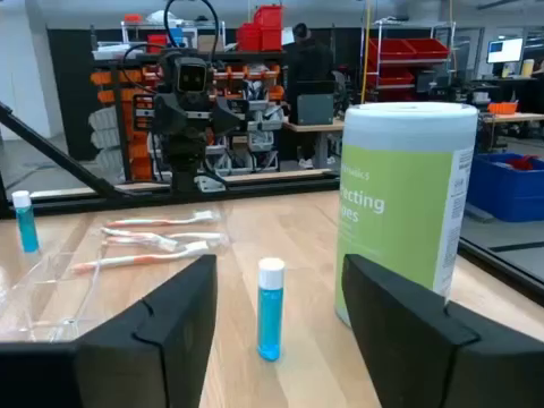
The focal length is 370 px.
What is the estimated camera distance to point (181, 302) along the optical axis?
7.2 centimetres

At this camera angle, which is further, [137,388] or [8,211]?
[8,211]

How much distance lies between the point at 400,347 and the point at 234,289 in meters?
0.374

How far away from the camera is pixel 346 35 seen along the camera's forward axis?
4.761 metres

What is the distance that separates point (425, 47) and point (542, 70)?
122.0cm

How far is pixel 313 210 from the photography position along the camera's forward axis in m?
0.691

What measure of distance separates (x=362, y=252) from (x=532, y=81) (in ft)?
15.378

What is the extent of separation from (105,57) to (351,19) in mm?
3532

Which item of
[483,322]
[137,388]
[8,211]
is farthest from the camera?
[8,211]

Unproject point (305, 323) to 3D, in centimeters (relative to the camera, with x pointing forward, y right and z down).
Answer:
(37.8, 3.3, 12.2)

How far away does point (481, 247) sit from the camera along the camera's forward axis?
50.9 cm

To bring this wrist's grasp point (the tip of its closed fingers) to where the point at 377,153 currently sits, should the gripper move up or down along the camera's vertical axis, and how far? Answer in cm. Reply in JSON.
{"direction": "up", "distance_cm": 6.0}

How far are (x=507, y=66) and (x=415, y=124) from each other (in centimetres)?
522.0

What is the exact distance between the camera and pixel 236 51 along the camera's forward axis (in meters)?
2.157

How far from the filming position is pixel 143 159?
2.575 metres

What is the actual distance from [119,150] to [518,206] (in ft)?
9.469

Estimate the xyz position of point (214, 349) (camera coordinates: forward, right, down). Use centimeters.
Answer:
(34.0, -5.4, 13.7)

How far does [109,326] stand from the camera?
2.39 inches

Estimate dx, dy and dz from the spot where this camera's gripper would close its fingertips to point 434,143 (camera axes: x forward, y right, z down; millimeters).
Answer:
(177, 120, -65)

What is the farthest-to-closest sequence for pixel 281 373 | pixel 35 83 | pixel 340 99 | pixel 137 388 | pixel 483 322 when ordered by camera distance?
pixel 35 83 > pixel 340 99 > pixel 281 373 > pixel 483 322 > pixel 137 388

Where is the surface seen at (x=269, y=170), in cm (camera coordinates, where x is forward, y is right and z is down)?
(244.6, -2.4, -22.1)

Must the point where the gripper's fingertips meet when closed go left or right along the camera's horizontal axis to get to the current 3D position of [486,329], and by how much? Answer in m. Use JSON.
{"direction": "right", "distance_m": 0.035}

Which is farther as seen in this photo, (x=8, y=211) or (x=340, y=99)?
(x=340, y=99)

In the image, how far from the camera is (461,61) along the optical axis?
4957 mm

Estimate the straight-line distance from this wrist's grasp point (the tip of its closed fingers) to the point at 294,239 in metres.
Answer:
0.465

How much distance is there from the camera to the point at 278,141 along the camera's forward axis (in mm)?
2475

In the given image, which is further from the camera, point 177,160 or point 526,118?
point 526,118
